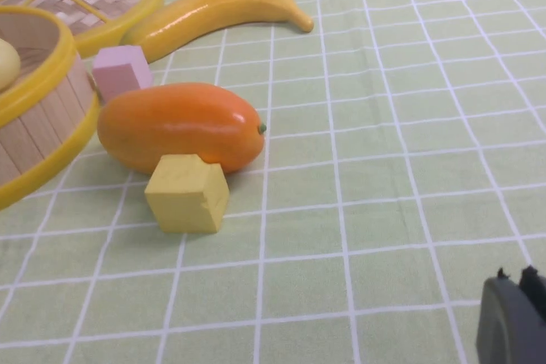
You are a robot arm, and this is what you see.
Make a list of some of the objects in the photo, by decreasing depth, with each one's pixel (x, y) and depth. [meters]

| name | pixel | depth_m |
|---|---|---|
| pink cube | [116, 71] | 0.404 |
| orange papaya | [137, 128] | 0.318 |
| yellow cube | [183, 193] | 0.283 |

